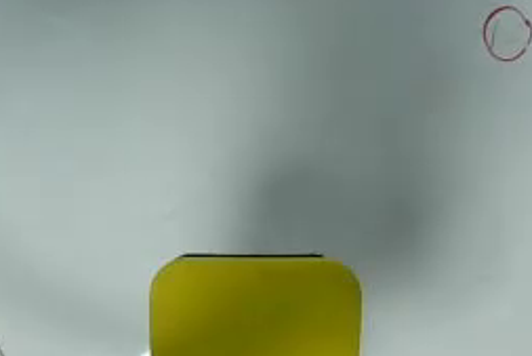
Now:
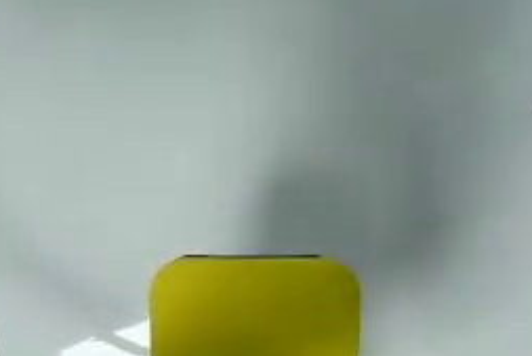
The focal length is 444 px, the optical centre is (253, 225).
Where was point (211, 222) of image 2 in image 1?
[202, 227]
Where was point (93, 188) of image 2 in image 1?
[81, 205]
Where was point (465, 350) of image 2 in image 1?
[470, 303]
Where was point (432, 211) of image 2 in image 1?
[411, 172]
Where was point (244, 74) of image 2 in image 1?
[207, 72]
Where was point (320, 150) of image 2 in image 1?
[292, 131]
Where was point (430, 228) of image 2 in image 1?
[412, 188]
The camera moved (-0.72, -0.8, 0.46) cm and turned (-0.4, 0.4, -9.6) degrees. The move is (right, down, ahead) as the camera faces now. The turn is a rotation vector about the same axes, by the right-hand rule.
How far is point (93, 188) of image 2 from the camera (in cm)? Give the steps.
In image 1: (81, 205)
Lens distortion: too large to triangulate
Depth by eye ≈ 20.5 cm
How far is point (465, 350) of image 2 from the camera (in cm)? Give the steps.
In image 1: (470, 303)
Lens distortion: too large to triangulate
Depth by eye ≈ 20.6 cm
